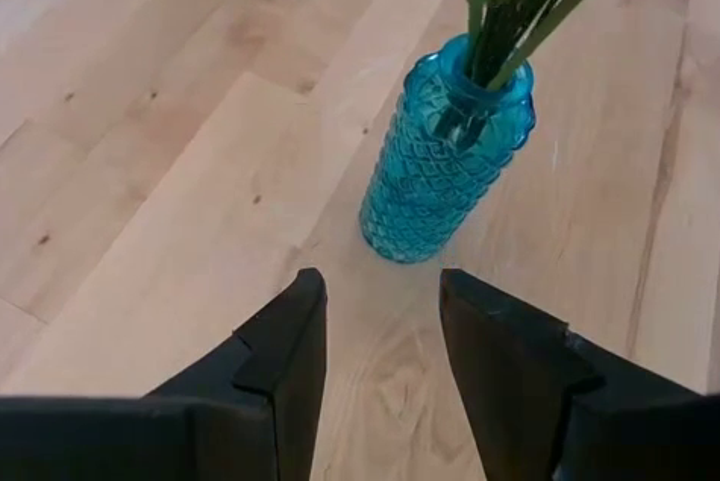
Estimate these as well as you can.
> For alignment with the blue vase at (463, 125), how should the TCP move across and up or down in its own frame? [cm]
3.8 cm right and 2.3 cm up
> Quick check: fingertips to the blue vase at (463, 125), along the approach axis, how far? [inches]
Around 3.5 in
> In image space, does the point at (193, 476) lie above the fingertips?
No
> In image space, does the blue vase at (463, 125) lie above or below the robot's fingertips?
Above
